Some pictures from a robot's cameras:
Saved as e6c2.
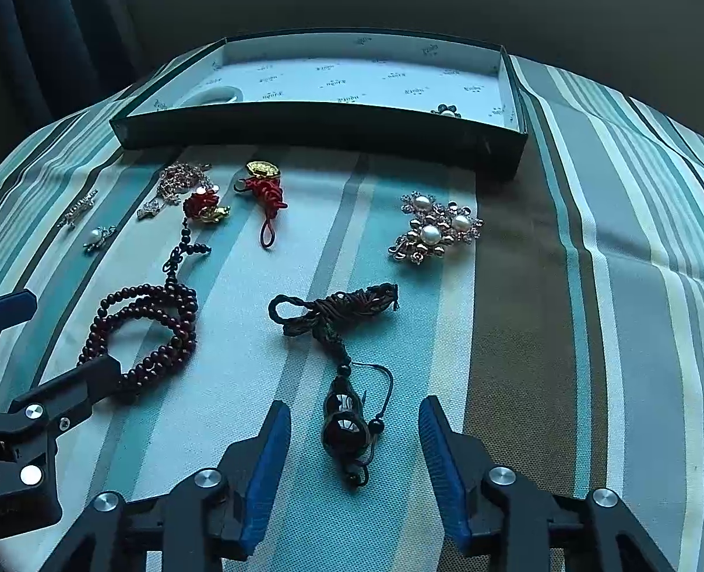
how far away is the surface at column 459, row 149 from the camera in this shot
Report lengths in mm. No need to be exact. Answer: 203
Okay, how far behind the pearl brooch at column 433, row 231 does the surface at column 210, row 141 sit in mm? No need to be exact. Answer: 86
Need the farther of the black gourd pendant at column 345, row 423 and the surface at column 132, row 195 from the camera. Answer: surface at column 132, row 195
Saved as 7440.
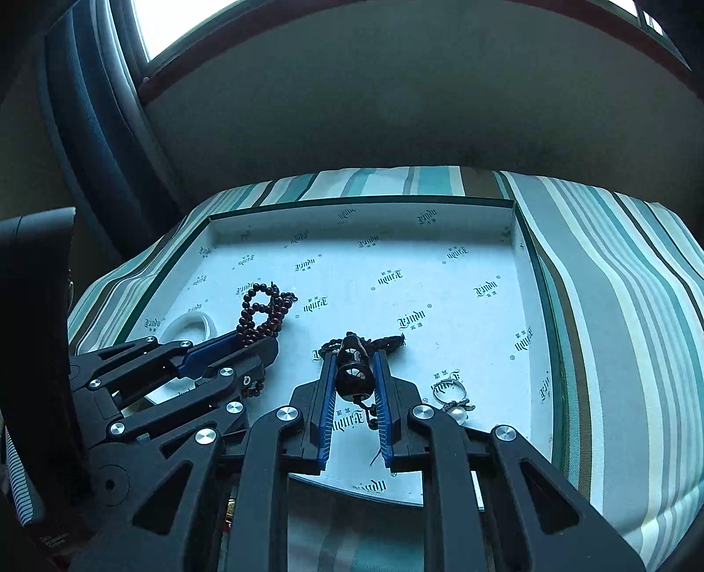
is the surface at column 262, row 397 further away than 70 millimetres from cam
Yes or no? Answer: Yes
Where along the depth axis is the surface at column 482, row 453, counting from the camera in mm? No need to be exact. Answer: 62
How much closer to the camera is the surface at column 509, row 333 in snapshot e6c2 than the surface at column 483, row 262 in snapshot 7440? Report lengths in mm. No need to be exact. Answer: 48
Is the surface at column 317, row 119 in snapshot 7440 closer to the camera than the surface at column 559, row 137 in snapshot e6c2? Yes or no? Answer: No
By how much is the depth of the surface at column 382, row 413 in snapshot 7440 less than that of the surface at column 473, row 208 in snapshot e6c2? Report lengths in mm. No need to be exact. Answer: 110
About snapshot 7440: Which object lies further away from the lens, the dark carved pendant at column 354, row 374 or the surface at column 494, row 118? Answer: surface at column 494, row 118
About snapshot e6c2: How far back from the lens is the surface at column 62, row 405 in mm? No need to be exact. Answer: 89
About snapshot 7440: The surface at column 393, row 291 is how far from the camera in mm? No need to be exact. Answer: 194
